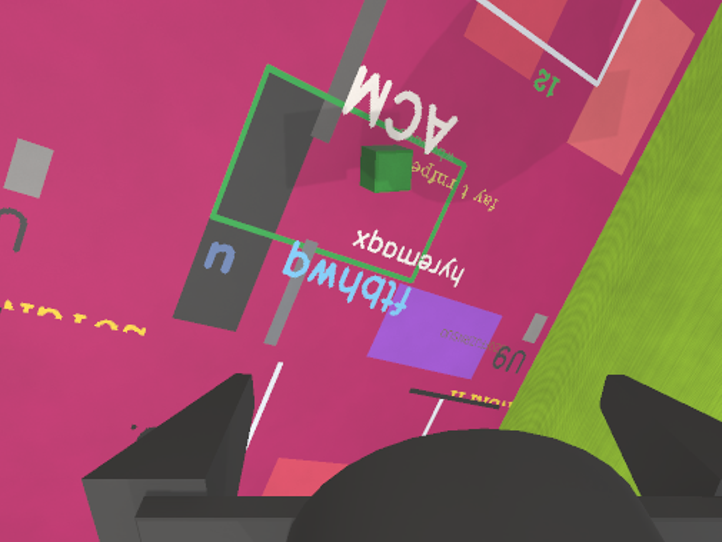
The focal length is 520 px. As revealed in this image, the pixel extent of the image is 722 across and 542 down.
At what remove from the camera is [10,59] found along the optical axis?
229 millimetres

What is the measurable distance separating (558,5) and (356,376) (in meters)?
0.28

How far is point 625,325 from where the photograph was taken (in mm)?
701

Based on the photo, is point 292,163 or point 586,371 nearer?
point 292,163

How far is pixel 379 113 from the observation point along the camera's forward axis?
1.009 ft

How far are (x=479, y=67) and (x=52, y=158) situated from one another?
24.3 cm

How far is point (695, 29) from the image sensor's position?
1.259ft

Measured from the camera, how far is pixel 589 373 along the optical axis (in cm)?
72.5

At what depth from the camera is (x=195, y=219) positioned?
28.6 cm

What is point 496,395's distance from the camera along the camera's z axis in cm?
43.6

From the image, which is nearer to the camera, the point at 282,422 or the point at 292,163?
the point at 292,163

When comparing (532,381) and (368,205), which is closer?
(368,205)

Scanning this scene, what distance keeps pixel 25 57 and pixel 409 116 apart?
19.7cm

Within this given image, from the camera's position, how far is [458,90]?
1.061 feet

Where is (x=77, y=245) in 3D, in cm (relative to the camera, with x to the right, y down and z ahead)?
(-14.4, -1.3, 26.7)

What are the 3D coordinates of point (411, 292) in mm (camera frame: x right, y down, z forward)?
(35, 15, 363)

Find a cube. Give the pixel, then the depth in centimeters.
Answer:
(386,168), 29.6 centimeters

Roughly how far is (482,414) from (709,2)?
1.157 feet
